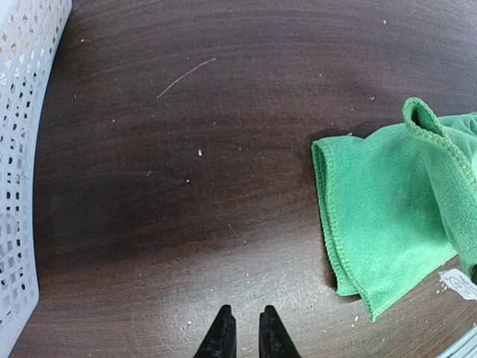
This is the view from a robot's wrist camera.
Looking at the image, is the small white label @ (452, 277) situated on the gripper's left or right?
Right
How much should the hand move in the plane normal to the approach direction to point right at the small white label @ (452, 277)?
Right: 24.0 centimetres, then down: 9.6 centimetres
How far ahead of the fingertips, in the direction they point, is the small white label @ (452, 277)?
8.6 centimetres
